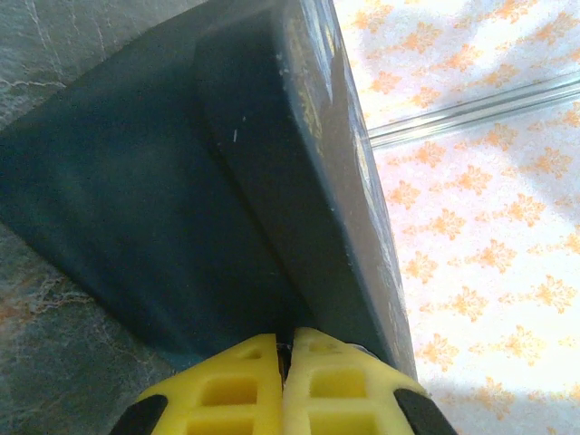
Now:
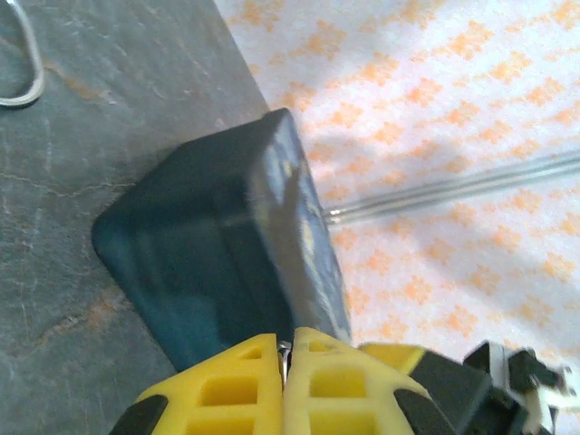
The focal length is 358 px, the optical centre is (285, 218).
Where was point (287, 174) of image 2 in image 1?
[330, 49]
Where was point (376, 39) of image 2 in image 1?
out of view
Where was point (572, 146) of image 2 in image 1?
out of view
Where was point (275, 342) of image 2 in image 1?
on the gripper
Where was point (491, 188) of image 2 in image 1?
[538, 99]
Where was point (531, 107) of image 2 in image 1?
out of view
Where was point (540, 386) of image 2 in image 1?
out of view
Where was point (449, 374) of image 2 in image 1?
moved
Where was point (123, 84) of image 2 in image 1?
out of view
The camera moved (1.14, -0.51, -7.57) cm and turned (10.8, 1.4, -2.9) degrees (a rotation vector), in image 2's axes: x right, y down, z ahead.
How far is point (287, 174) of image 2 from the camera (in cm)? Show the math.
Same point in image 1: (330, 49)
Lens distortion: small
Corrected for the turn = (330, 49) rotated by (-10.8, -1.4, 2.9) degrees = (325, 128)
Parallax in y = 128 - 174 = -46 px
Pixels from centre = 128 - 218 = -90 px
Depth = (focal length * move down - pixels from centre * move ahead) / parallax = (358 * (-0.51) - (-90) * (-7.57)) / (-46) = (-182.58 - 681.3) / (-46) = -863.88 / (-46) = 18.8 cm
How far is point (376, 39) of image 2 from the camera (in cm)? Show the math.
Same point in image 1: out of view, so can't triangulate
Depth: about 47.1 cm
